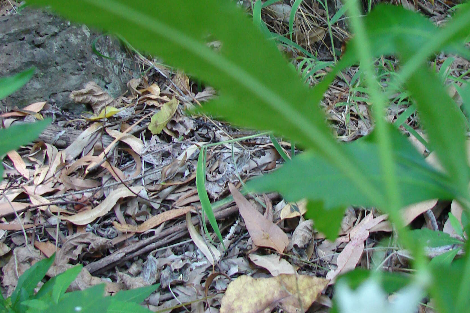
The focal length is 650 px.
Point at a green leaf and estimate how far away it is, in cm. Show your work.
Location: (340, 188)
Endpoints: (247, 187), (463, 144)
Size in the image = sqrt((463 - 247)^2 + (187 - 144)^2) = 220 px
Actual size: about 5.9 cm
Depth = focal length * actual size / size in the image = 650 * 5.9 / 220 = 17.4 cm
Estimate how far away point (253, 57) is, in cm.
12.4
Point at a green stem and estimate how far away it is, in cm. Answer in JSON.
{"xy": [377, 107], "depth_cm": 12.9}
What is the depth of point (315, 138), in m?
0.127
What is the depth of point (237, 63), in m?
0.124
